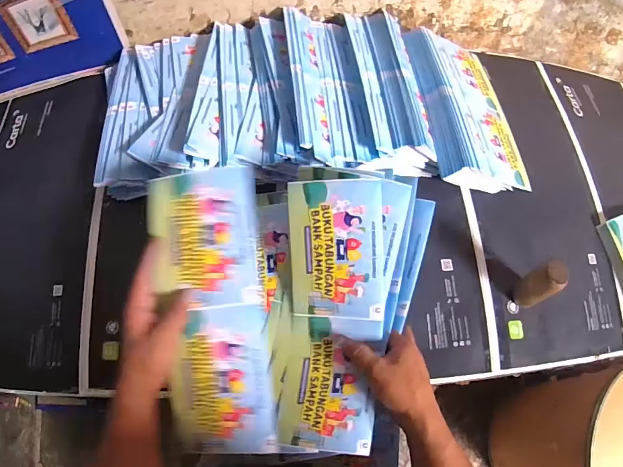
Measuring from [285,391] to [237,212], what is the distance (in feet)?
0.689

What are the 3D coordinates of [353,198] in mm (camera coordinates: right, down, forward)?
(46, -39, 452)

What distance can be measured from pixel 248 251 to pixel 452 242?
1.032 feet

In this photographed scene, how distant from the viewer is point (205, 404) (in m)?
0.382

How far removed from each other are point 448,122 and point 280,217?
300 mm

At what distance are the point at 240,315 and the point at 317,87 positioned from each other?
0.380 m

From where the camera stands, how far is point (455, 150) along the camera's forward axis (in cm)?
57.7

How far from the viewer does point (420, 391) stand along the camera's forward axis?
0.392m

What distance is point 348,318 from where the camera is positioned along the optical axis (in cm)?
46.0

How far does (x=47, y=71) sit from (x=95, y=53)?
0.120 m

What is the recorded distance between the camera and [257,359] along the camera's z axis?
0.394 m

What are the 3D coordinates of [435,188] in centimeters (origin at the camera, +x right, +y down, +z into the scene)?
(19.3, -7.3, 62.1)

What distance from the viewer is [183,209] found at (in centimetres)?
43.3

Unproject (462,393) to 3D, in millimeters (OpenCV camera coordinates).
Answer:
(499, 489, 1193)

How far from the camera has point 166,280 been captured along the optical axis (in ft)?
1.337

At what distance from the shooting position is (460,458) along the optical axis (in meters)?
0.356

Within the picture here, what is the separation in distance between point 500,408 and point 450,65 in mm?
999

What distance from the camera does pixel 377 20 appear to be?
678 mm
